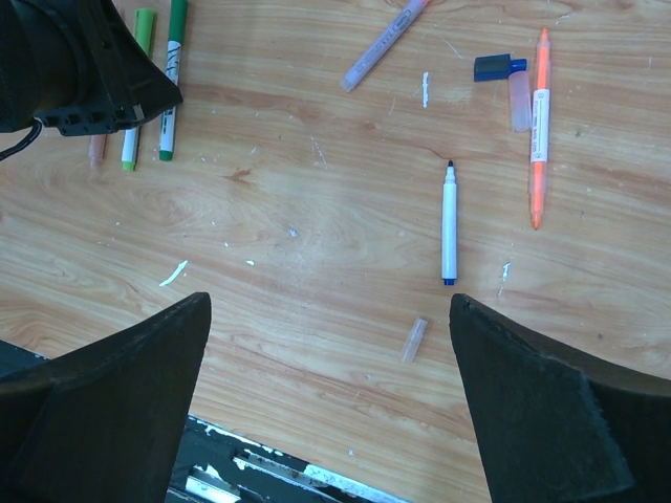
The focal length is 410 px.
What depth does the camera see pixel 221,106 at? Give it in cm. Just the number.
33.7
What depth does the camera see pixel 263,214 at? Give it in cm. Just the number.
32.6
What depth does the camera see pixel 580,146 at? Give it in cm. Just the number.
27.1
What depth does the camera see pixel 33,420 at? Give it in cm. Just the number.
6.0
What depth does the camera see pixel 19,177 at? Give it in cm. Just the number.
38.9
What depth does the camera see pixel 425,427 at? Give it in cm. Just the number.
29.1
